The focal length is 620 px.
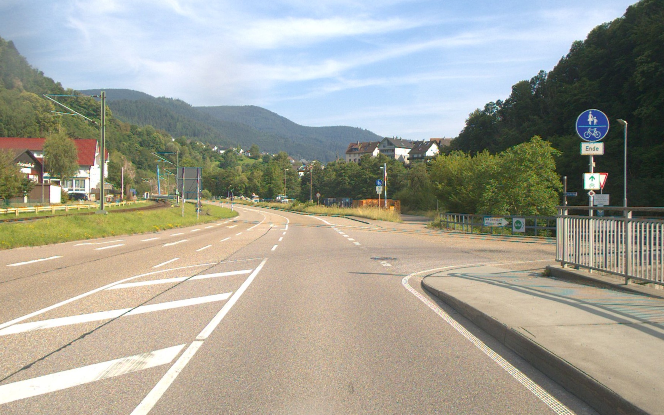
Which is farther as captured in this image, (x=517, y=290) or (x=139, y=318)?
(x=517, y=290)

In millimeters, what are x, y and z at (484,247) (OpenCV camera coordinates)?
(5726, 1439, 23218)

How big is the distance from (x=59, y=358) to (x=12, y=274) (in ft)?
28.2

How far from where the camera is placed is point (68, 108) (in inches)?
1485

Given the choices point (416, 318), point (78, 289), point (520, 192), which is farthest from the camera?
point (520, 192)

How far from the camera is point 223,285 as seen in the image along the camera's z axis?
11.5 m

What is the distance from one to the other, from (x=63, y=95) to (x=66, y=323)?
111 feet

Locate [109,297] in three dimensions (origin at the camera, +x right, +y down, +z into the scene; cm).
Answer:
(-363, 140, 1003)

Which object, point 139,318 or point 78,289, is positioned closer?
point 139,318

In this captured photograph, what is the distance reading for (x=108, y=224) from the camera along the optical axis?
3346 centimetres

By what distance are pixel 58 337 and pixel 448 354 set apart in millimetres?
4403

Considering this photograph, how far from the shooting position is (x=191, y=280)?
12.3m

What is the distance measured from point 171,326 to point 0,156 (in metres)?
60.6

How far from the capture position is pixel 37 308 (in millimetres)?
9028

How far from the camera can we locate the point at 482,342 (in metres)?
6.89

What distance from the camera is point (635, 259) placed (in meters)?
9.93

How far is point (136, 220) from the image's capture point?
130ft

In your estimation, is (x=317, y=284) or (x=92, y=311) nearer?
(x=92, y=311)

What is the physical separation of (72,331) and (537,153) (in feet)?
143

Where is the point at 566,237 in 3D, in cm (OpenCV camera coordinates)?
(471, 57, 1237)

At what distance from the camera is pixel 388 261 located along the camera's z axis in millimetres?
16467

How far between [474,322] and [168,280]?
6.63m

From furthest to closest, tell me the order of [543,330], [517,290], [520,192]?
[520,192]
[517,290]
[543,330]
